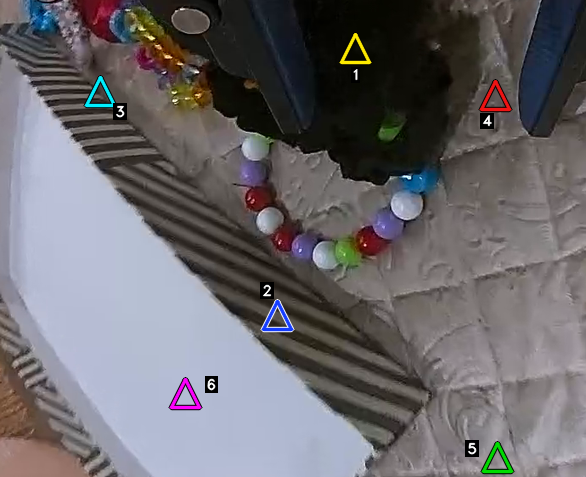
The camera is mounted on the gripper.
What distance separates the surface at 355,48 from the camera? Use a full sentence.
Measured from the camera, the surface at 355,48 is 121 millimetres away.
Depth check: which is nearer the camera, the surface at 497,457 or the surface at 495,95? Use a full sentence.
In the depth comparison of the surface at 497,457 and the surface at 495,95, the closer one is the surface at 495,95.
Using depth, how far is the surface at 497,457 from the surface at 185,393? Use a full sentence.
The straight-line distance between the surface at 497,457 and the surface at 185,393 is 164 millimetres.
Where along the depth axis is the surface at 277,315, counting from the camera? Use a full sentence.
The surface at 277,315 has a depth from the camera of 170 millimetres.
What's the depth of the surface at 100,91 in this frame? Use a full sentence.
In camera coordinates, the surface at 100,91 has a depth of 257 millimetres.
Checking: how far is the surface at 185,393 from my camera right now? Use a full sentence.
The camera is separated from the surface at 185,393 by 264 millimetres.
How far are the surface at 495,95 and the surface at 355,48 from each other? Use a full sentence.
Taking depth into account, the surface at 495,95 and the surface at 355,48 are 41 millimetres apart.
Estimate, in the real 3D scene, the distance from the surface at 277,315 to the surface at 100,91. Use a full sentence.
The straight-line distance between the surface at 277,315 and the surface at 100,91 is 165 millimetres.
